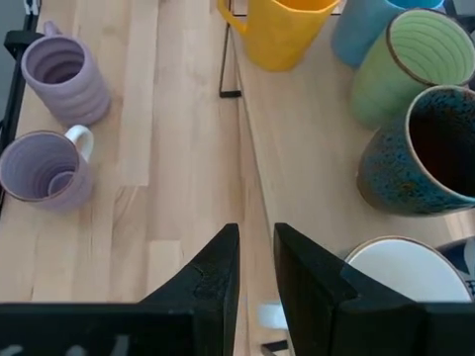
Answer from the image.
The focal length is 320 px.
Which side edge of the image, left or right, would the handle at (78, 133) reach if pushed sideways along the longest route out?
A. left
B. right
B
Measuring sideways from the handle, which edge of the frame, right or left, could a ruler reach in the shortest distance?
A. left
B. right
A
